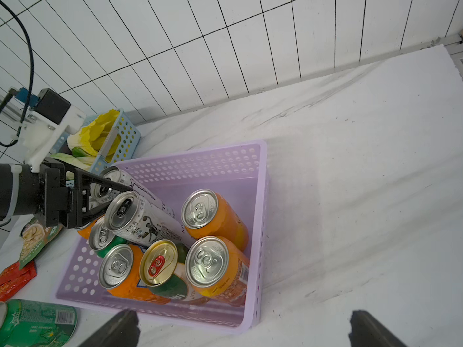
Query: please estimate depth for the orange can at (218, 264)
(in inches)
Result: 9.6 in
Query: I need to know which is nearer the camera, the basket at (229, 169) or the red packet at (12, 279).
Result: The basket
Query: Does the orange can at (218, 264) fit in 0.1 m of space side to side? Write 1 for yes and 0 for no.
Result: 1
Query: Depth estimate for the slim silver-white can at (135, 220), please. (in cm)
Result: 28.1 cm
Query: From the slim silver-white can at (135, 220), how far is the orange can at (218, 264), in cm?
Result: 12.3 cm
